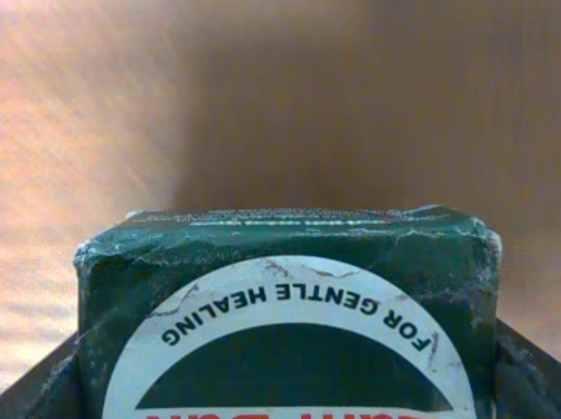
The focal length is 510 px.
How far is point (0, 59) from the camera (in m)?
0.125
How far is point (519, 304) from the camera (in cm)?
11.9
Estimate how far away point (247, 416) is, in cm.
7.0
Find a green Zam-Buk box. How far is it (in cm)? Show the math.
Pixel: (288, 325)
Edge pixels: (80, 331), (494, 331)
Apparent size = 494 − 80 = 414 px
Physical size ≈ 5.8 cm
Distance = focal length × physical size / apparent size = 510 × 5.8 / 414 = 7.1 cm
